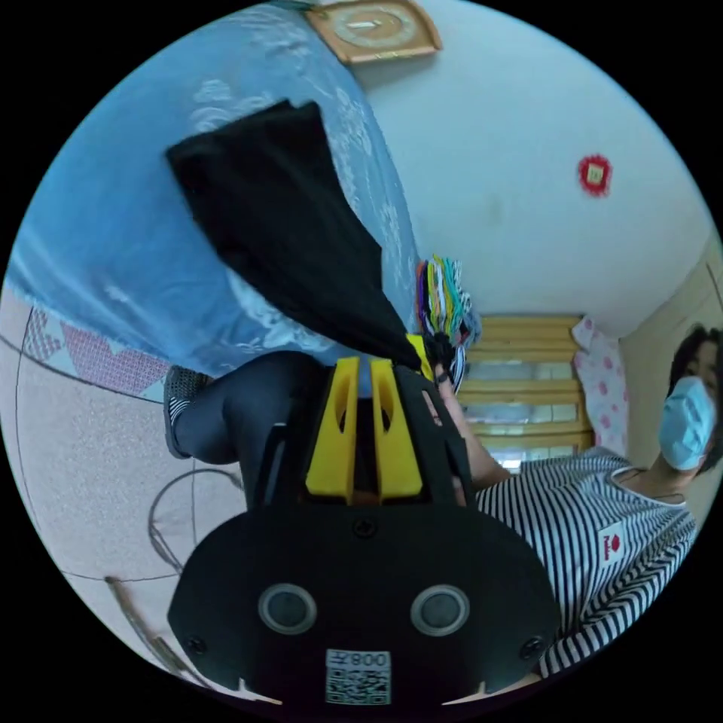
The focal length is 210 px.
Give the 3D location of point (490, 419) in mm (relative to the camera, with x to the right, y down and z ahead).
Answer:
(1456, 599, 2160)

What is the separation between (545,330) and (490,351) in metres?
0.813

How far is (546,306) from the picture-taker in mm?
1904

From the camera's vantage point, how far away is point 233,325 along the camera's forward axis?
0.234m

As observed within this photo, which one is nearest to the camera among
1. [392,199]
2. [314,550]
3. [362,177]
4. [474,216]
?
[314,550]

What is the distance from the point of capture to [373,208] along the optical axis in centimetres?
62.9

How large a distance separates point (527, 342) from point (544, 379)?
1.633 ft

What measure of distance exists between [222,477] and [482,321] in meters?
2.871

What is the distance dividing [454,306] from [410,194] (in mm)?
838

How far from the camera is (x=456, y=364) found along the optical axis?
1.197 meters

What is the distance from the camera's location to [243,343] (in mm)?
263

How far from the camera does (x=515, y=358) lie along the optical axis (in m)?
2.120

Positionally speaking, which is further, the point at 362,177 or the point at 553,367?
the point at 553,367

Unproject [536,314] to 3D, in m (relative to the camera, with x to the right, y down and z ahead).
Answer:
(2.162, -0.674, 2.095)

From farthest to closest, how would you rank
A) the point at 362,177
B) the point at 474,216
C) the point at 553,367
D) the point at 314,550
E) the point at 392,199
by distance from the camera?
1. the point at 553,367
2. the point at 474,216
3. the point at 392,199
4. the point at 362,177
5. the point at 314,550

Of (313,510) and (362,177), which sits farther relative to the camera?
(362,177)

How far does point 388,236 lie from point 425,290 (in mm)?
706

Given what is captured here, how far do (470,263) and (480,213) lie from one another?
21.20 inches

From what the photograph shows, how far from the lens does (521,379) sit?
6.814 ft

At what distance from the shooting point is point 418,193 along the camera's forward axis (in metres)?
1.109

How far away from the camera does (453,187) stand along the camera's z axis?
3.316 ft

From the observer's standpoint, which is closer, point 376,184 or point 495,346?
point 376,184

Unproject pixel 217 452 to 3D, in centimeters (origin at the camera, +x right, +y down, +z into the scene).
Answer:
(-27.3, 15.5, 31.7)
